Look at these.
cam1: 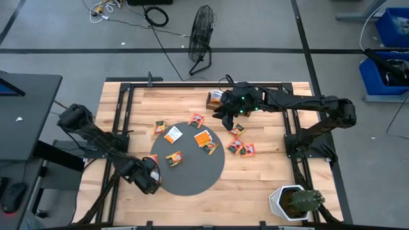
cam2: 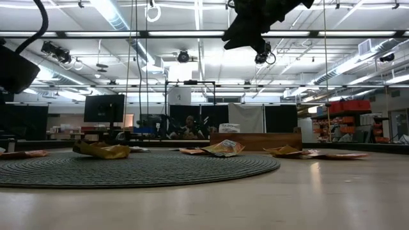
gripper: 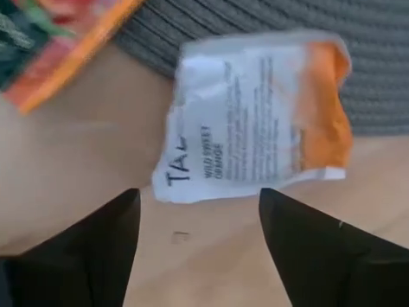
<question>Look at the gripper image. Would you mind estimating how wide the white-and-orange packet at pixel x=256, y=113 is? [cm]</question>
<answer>Best guess: 6.7 centimeters.</answer>
